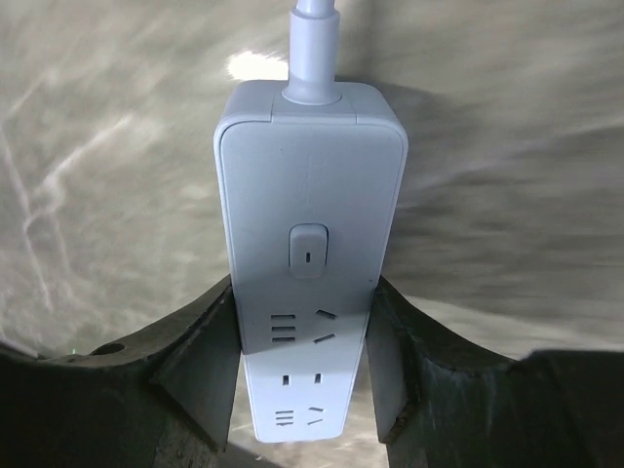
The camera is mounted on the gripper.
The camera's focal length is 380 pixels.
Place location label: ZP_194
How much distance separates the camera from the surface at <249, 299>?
Looks like 11.6 cm.
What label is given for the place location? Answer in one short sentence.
The place location label is ZP_194.
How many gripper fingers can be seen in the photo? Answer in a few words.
Two fingers
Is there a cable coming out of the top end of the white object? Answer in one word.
Yes
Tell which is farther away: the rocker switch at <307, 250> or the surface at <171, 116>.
The surface at <171, 116> sits farther back.
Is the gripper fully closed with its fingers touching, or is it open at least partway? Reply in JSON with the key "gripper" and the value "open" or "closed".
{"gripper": "open"}
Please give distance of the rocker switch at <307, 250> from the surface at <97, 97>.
About 10.8 cm apart.
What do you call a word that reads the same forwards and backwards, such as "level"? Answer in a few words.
A palindrome
